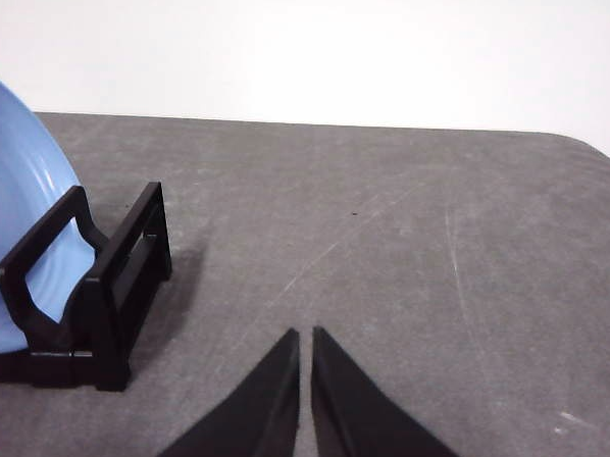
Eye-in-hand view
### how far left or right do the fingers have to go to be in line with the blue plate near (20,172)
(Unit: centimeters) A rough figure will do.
Left: 21 centimeters.

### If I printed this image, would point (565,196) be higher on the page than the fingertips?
Yes.

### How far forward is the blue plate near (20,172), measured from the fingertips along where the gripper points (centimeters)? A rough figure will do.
~22 centimeters.

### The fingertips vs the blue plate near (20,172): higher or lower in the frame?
Lower.

